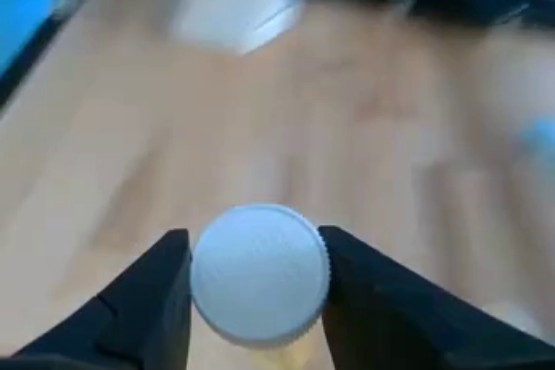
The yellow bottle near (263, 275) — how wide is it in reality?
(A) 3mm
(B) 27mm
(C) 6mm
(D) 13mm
B
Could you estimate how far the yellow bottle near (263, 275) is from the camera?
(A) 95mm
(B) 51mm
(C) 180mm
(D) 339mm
A
